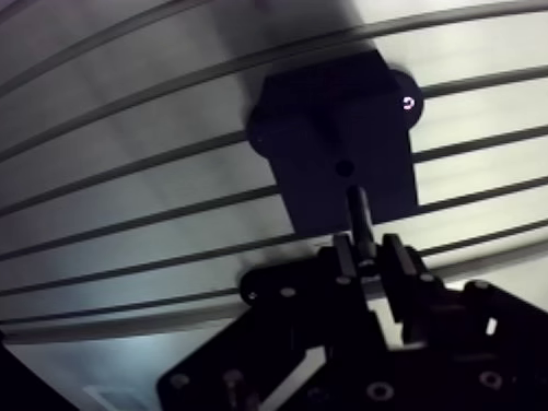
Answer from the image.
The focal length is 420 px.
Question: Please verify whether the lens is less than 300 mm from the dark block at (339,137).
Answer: Yes.

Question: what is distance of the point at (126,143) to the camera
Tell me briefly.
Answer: 291 mm or so.

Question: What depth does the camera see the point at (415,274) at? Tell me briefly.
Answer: About 140 mm.

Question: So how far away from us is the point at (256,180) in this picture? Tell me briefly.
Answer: 308 mm from the camera.

